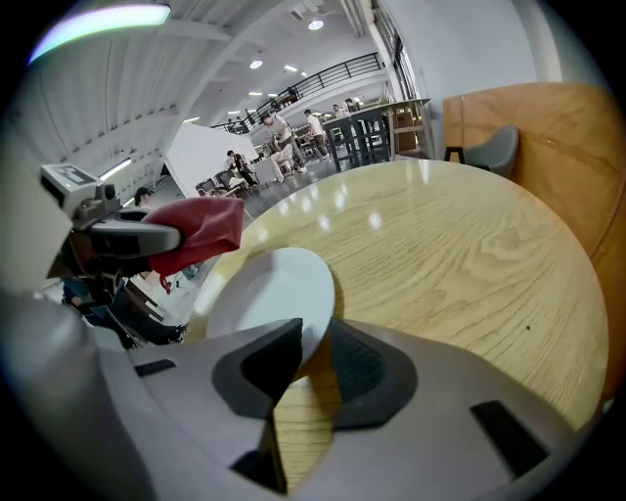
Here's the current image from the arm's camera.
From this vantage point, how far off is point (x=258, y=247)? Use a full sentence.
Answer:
From the lens, point (x=258, y=247) is about 0.257 m away.
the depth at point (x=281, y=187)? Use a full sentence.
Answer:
The distance between the lens and point (x=281, y=187) is 3.294 m.
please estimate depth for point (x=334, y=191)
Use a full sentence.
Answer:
The camera is separated from point (x=334, y=191) by 0.321 m.
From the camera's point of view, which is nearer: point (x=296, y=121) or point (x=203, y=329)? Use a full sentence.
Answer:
Looking at point (x=296, y=121) and point (x=203, y=329), what sits nearer the lens is point (x=203, y=329).
